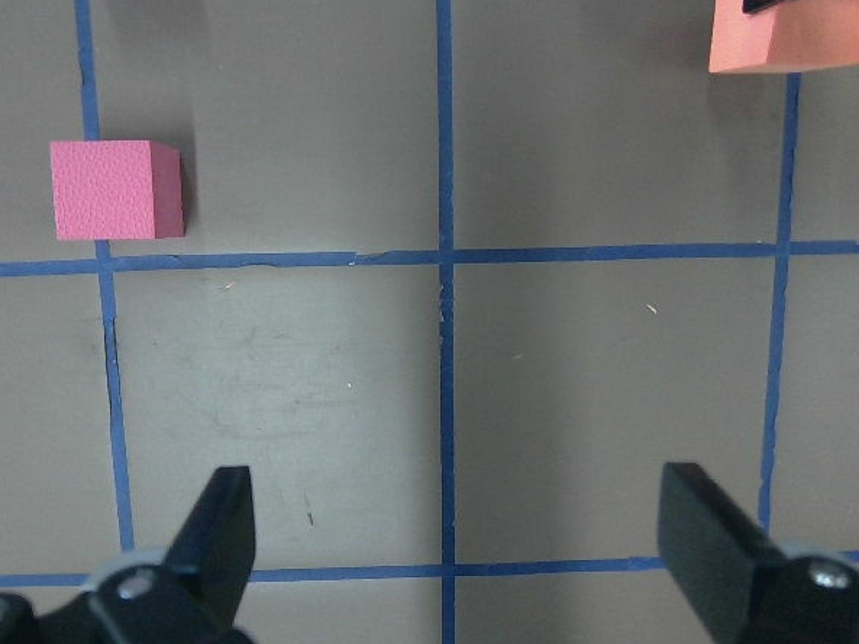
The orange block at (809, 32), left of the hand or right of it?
Right!
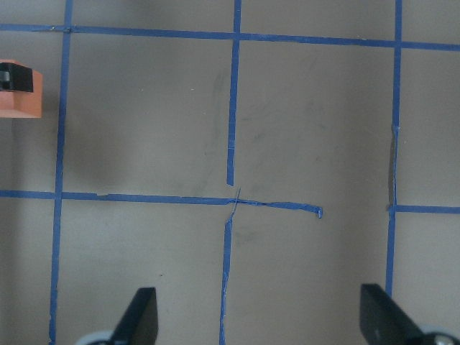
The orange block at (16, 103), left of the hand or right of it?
Left!
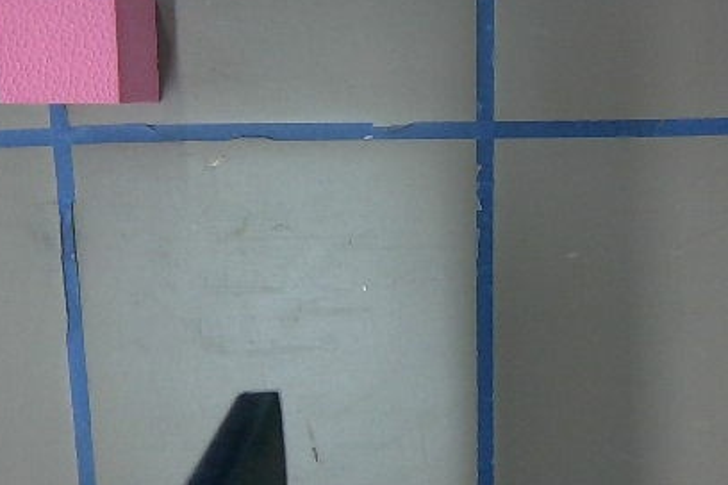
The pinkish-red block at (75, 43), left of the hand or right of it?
Left!
